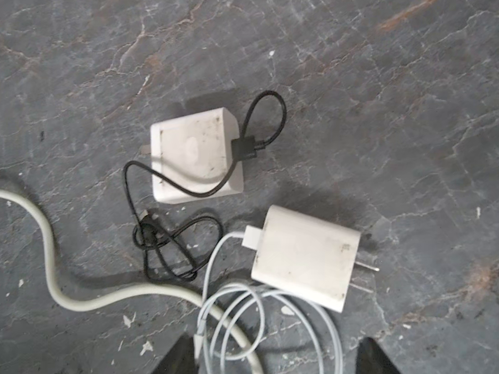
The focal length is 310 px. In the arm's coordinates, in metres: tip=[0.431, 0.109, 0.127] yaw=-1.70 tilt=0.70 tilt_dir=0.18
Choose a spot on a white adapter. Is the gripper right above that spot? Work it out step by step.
White adapter: at (306, 249)
Going straight down, the gripper lands at: (312, 295)
Gap right in the picture ≈ -0.003 m
Gap up in the picture ≈ 0.025 m
Picture right, in the arm's axes = (cos(yaw), sin(yaw)) = (cos(-1.70), sin(-1.70)) = (-0.129, -0.992)
Picture up, in the arm's axes = (-sin(yaw), cos(yaw)) = (0.992, -0.129)
Move = gap right · picture right + gap up · picture up = -0.003 · (-0.129, -0.992) + 0.025 · (0.992, -0.129) = (0.025, 0.000) m
Target = tip + move = (0.431, 0.109) + (0.025, 0.000) = (0.456, 0.109) m
Distance to move = √(0.025² + 0.000²) = 0.025 m
Lined up (within 0.02 m)? 0.025 ≥ 0.02, so no
